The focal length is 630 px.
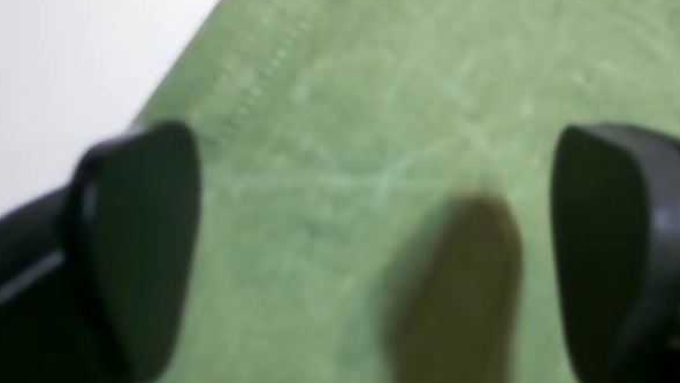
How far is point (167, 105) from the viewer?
12.4 cm

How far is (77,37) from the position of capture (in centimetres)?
12.1

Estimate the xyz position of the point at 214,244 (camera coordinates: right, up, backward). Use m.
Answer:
(-0.025, -0.011, -0.127)

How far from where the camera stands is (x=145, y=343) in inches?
3.45

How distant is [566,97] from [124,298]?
0.354 feet

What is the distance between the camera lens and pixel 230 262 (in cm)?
12.7

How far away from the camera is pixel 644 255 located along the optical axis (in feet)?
0.230

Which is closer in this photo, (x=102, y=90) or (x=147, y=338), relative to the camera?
(x=147, y=338)

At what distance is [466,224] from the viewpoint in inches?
5.34

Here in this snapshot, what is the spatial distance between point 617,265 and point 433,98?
0.070 meters

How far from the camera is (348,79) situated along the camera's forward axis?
13.4 centimetres

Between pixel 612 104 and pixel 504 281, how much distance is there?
51 mm

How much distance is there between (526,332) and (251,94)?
78mm

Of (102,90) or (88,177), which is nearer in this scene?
(88,177)

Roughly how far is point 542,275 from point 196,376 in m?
0.076

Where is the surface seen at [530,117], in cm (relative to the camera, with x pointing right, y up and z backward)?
(4.4, 1.7, -14.2)

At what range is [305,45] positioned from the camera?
13.2 centimetres

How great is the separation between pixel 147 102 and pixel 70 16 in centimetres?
2.1

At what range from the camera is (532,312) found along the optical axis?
135mm

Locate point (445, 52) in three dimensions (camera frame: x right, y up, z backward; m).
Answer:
(0.024, 0.031, -0.140)

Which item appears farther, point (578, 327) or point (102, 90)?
point (102, 90)
